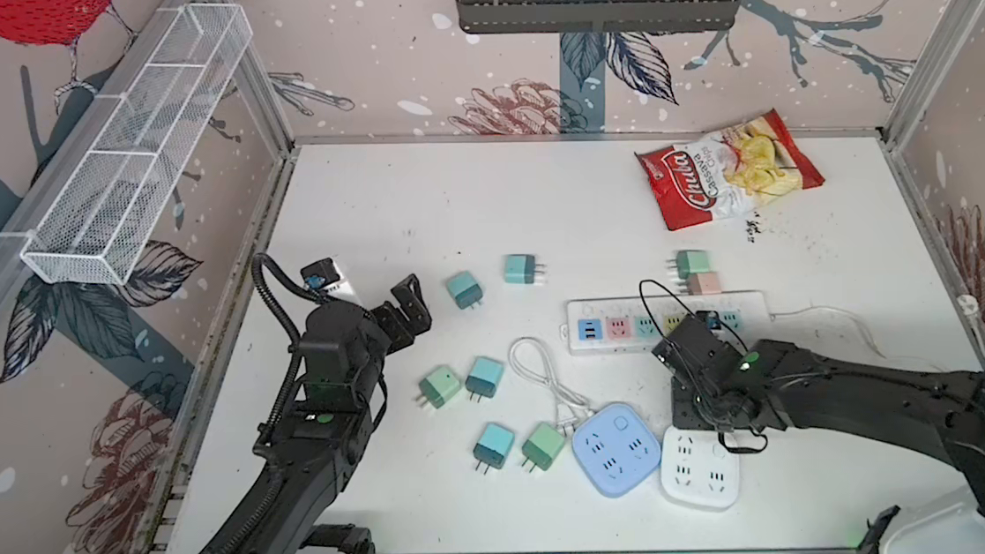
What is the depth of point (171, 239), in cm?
95.7
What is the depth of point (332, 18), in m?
1.084
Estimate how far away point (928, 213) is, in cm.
116.9
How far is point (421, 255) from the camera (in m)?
1.071
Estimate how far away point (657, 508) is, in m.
0.816
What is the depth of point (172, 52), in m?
0.892
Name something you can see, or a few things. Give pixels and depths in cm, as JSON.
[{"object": "white wire mesh shelf", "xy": [93, 232], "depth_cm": 71.0}, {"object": "red cassava chips bag", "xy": [715, 175], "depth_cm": 112.2}]
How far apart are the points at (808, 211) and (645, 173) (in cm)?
28.7
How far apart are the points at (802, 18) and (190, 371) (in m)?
1.141
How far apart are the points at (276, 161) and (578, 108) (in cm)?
60.9
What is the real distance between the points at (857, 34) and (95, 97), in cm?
114.2
